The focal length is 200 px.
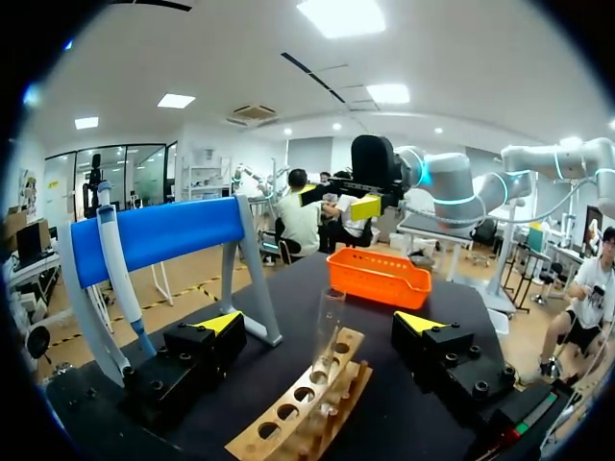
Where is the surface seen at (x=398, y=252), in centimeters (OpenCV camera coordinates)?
(143.8, 20.7, 340.4)

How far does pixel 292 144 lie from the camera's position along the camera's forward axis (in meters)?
5.970

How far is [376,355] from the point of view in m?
0.329

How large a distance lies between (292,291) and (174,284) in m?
2.000

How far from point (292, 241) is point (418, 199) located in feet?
13.396

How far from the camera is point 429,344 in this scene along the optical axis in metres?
0.061

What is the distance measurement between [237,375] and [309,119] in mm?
4503

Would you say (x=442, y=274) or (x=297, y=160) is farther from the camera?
(x=297, y=160)

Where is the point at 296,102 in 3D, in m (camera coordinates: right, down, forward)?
(-0.374, -2.537, 3.110)

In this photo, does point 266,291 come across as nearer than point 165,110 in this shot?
Yes

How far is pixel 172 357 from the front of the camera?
53mm

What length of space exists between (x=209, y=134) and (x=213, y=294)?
4107 mm

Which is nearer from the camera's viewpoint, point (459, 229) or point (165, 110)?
point (459, 229)

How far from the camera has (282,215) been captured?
179.9 cm

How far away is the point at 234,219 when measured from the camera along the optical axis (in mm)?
298

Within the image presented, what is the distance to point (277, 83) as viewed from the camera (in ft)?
7.596

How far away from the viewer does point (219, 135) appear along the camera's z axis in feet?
13.806

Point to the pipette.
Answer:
(120,269)
